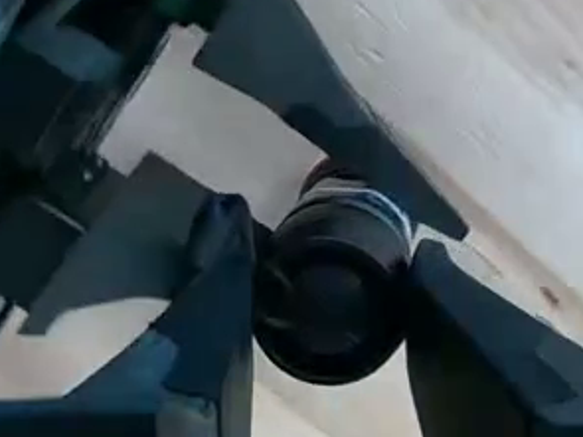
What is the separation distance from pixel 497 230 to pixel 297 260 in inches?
4.61

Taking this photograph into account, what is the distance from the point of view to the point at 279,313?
99mm

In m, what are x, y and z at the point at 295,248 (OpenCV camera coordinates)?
(0.001, 0.004, 0.100)

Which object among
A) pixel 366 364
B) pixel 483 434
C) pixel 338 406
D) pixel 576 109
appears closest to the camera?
pixel 483 434

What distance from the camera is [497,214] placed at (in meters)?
0.197

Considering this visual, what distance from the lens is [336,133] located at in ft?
0.467

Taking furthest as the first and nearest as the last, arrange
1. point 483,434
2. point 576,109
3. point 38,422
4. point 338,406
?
point 338,406
point 576,109
point 483,434
point 38,422

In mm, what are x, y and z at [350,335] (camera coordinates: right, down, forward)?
(9, 18, 99)

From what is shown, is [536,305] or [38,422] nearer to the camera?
[38,422]

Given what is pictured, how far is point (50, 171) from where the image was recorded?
13.7cm

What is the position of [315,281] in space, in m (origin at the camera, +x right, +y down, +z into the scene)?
(0.004, 0.009, 0.098)

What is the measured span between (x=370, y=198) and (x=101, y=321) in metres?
0.145

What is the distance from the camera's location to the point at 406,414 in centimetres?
23.1

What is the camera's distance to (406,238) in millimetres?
120

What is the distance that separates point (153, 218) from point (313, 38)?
0.182ft

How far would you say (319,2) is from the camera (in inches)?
7.67

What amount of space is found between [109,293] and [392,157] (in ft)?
0.239

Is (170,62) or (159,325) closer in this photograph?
(159,325)

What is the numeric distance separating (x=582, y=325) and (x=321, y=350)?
133mm

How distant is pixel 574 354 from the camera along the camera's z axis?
0.229 feet

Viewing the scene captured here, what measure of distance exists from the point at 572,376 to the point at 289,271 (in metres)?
0.044

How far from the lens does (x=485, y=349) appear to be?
0.234ft
